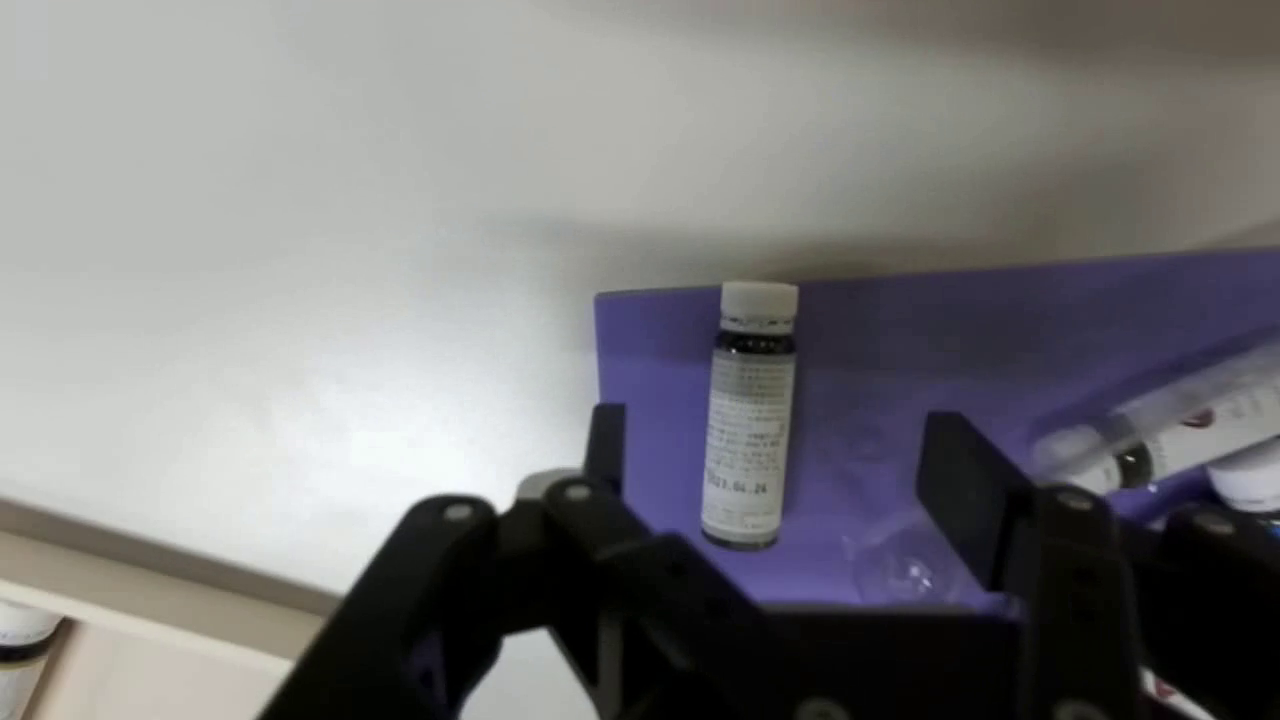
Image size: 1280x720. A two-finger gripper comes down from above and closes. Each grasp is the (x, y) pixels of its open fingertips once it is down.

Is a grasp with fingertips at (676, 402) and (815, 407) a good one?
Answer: Yes

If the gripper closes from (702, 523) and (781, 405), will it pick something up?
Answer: No

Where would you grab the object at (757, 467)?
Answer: [[672, 409], [817, 415]]

